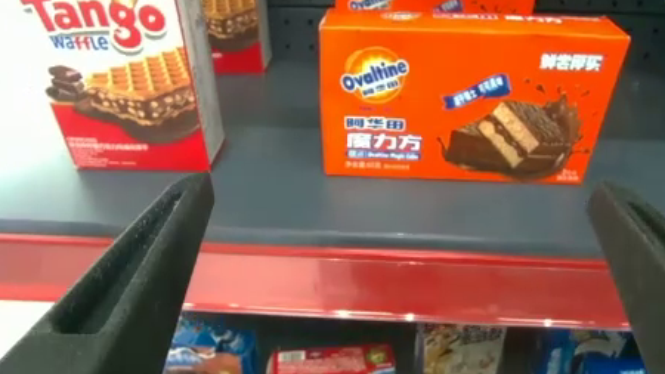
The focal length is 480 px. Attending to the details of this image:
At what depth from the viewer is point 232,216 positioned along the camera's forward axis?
0.290m

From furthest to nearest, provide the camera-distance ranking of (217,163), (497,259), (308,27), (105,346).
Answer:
(308,27), (217,163), (497,259), (105,346)

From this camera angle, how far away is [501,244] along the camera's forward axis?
26.6 centimetres

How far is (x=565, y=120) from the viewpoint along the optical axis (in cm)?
28.7

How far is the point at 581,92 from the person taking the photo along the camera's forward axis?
0.276 meters

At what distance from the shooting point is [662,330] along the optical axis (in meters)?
0.089

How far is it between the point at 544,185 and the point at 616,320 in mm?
95

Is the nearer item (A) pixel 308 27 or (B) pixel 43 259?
(B) pixel 43 259

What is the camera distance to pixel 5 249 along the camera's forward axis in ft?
0.941

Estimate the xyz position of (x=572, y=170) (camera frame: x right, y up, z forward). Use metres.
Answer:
(0.153, 0.010, 0.307)

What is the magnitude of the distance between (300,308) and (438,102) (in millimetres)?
143

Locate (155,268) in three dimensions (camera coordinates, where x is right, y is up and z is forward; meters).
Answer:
(-0.032, -0.015, 0.089)

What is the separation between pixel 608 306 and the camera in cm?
25.6

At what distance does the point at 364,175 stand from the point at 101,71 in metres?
0.167

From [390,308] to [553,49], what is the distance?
167mm

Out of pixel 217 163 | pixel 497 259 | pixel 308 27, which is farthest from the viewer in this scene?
pixel 308 27

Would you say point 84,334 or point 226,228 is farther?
point 226,228

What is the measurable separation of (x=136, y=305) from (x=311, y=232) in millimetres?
195

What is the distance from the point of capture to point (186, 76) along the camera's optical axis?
295mm

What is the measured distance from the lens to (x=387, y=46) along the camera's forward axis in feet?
0.897

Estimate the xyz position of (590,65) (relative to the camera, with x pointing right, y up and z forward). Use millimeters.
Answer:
(142, 67, 267)

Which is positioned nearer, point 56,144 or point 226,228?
point 226,228

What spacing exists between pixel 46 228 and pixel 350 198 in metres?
0.177
